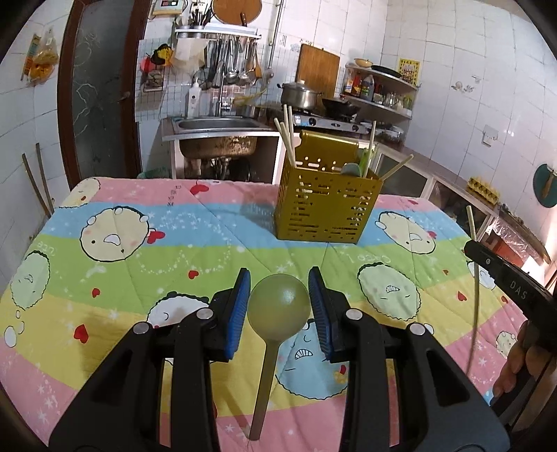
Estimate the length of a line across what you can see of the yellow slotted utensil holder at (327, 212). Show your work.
Physical span ≈ 18.0 cm
Edge pixels: (320, 241), (339, 137)
Span in the image = √((339 - 320)² + (241 - 137)²) = 106 px
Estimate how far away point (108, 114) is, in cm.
96.3
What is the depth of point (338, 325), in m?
0.073
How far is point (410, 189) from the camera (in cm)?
136.4
